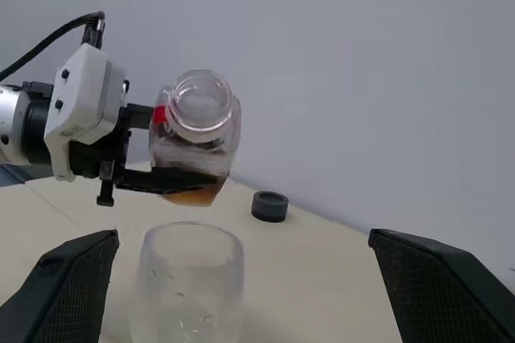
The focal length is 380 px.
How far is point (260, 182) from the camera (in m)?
0.785
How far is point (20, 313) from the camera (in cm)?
6.2
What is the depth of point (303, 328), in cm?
38.8
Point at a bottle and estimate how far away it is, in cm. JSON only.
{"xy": [195, 126], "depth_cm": 22.0}
